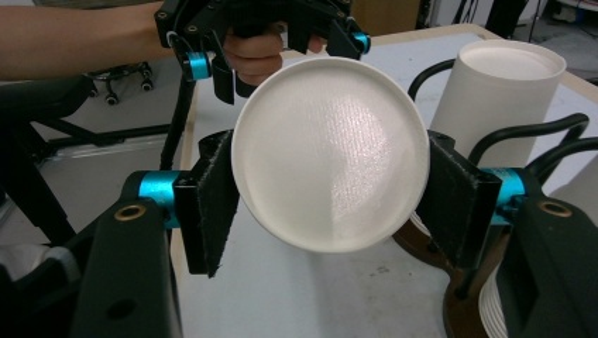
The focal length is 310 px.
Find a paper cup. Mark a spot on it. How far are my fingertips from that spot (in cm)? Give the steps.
Where the fingertips would meet: at (322, 186), depth ≈ 11.2 cm
Paper cup: at (330, 151), depth ≈ 9.4 cm
Ahead = object depth - fingertip depth = 9.4 - 11.2 = -1.8 cm
Right of the fingertips ≈ 0.1 cm
Down from the fingertips ≈ -1.2 cm
Distance = sqrt(ahead^2 + right^2 + down^2) = sqrt((-1.8)^2 + 0.1^2 + (-1.2)^2) = 2.2 cm
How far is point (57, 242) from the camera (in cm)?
55.9
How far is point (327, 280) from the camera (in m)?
0.240
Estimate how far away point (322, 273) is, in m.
0.244
